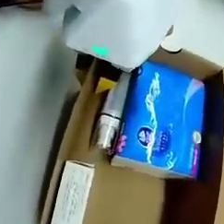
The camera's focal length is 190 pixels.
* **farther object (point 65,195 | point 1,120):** Point 1,120.
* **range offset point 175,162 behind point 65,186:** 3.1 centimeters.
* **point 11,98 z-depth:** 25.8 centimeters.
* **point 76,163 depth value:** 17.4 centimeters.
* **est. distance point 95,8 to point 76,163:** 13.2 centimeters.
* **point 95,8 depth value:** 9.7 centimeters.
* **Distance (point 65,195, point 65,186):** 0.8 centimeters.
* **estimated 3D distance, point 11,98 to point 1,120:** 3.6 centimeters.
